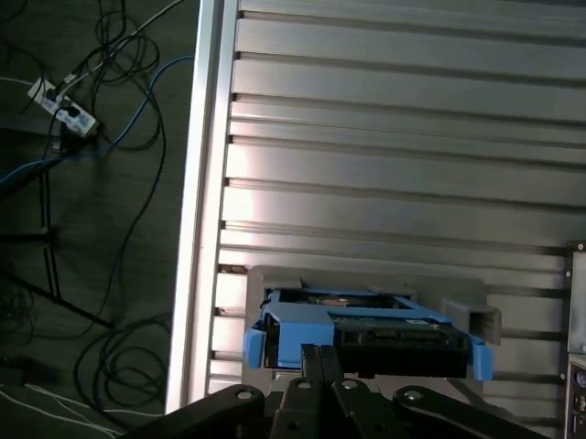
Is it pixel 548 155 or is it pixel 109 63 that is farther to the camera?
pixel 109 63

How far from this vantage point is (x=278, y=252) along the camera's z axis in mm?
334

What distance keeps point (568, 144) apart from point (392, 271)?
0.679 ft

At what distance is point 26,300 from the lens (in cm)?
115.2

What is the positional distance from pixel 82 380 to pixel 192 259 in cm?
111.6

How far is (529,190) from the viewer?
0.337 metres

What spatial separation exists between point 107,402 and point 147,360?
0.192 m

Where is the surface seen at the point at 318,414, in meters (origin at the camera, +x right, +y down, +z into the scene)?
(0.007, 0.049, 0.093)

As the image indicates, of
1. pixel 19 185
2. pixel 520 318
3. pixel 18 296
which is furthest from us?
pixel 18 296

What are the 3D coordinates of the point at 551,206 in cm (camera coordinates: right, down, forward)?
(24.4, -1.7, 33.7)

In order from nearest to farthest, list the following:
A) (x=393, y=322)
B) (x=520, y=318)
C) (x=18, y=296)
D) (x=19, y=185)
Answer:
1. (x=393, y=322)
2. (x=520, y=318)
3. (x=19, y=185)
4. (x=18, y=296)

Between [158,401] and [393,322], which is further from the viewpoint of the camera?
[158,401]

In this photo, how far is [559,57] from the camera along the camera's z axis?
340mm

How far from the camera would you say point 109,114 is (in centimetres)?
116.5

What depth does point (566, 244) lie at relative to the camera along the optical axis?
33.5 centimetres

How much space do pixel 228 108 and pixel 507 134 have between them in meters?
0.263

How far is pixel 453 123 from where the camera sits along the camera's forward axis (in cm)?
33.8

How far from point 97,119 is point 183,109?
0.282 metres

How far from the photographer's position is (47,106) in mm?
1117

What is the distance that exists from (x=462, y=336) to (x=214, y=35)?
12.73 inches

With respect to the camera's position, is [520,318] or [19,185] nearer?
[520,318]

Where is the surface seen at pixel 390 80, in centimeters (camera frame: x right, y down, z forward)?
(9.2, -13.5, 33.8)

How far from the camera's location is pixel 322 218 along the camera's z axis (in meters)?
0.335
